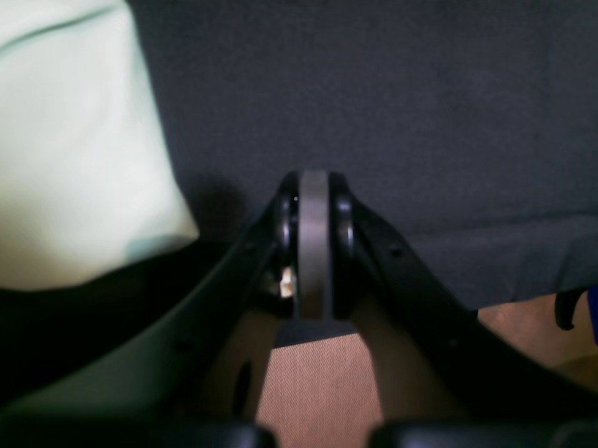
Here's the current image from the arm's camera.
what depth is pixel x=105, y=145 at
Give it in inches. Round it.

6 inches

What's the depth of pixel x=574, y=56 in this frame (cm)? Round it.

20 centimetres

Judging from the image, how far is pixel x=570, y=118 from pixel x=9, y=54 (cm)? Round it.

30 centimetres

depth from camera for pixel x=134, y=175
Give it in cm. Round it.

15 centimetres

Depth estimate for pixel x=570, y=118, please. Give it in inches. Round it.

8 inches

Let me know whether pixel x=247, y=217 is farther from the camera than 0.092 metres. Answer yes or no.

Yes

